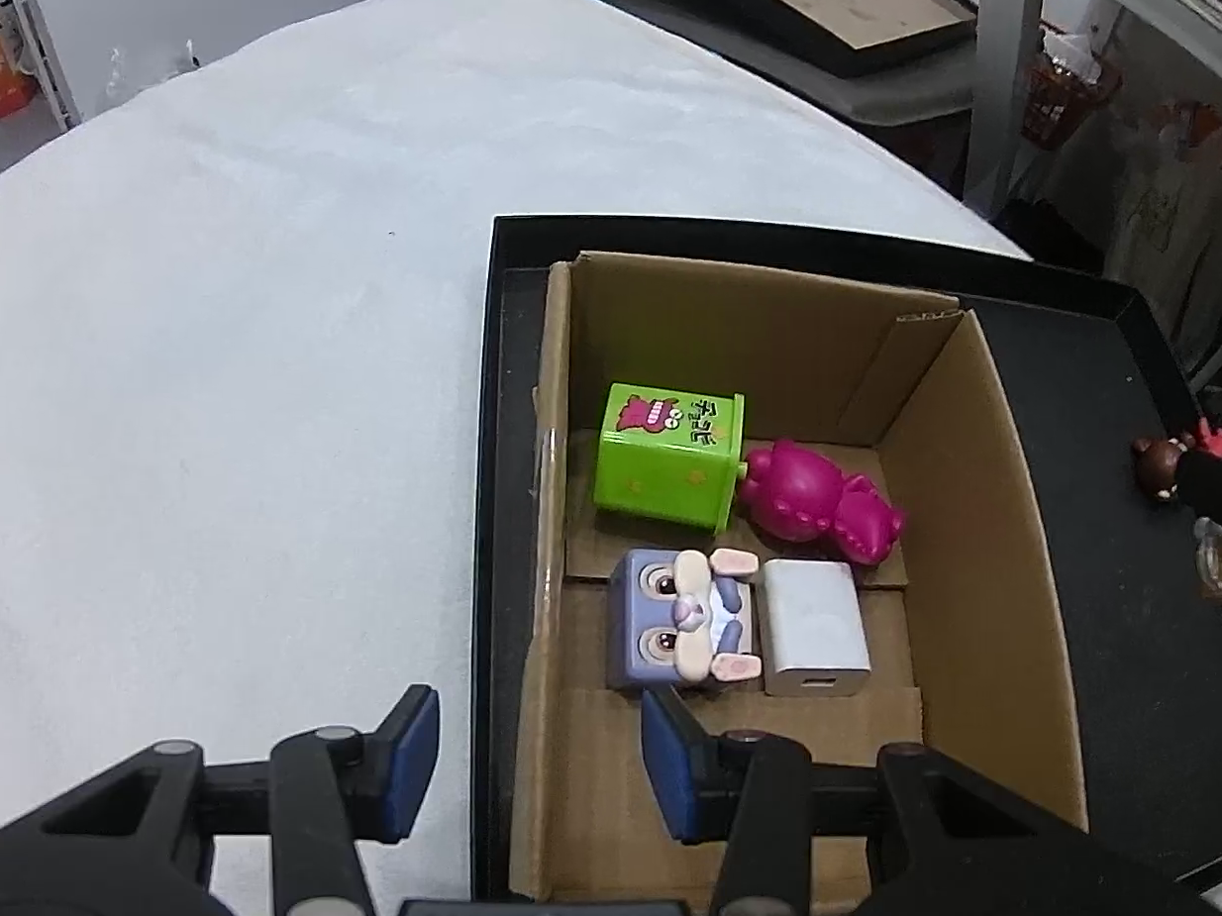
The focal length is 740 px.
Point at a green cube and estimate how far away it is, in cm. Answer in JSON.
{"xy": [665, 466], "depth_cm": 24.8}
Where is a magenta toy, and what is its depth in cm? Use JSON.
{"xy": [819, 506], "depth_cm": 25.3}
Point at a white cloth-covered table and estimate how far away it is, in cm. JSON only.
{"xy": [155, 362], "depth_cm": 33.9}
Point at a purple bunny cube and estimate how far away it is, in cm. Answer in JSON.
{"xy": [675, 625], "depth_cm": 22.9}
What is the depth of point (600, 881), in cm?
22.4
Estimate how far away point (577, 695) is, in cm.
25.3
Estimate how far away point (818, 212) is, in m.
0.397
